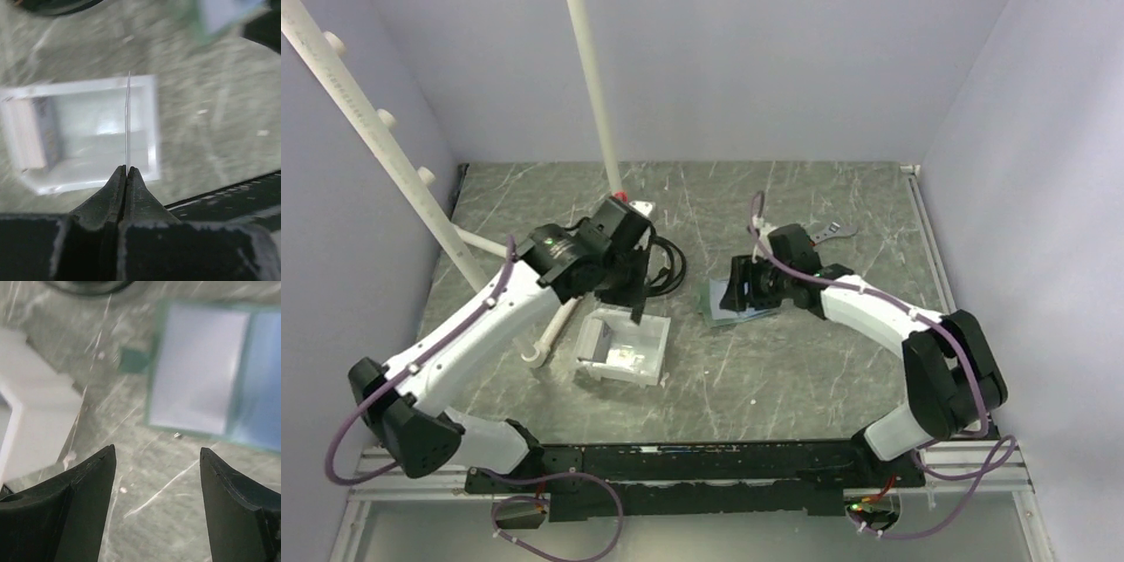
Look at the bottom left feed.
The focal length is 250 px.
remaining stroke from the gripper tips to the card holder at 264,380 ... 6 cm.
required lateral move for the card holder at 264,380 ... Right.
